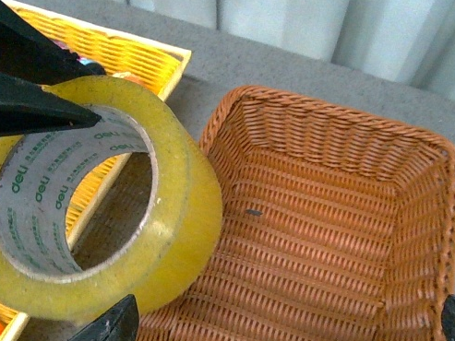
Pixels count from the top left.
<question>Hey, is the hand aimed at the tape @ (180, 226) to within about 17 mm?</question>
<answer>Nope.</answer>
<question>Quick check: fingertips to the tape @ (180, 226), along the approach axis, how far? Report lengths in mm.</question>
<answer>51</answer>
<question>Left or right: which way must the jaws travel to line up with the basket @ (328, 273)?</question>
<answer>right</answer>
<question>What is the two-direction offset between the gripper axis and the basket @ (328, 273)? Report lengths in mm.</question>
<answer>61 right and 144 down</answer>
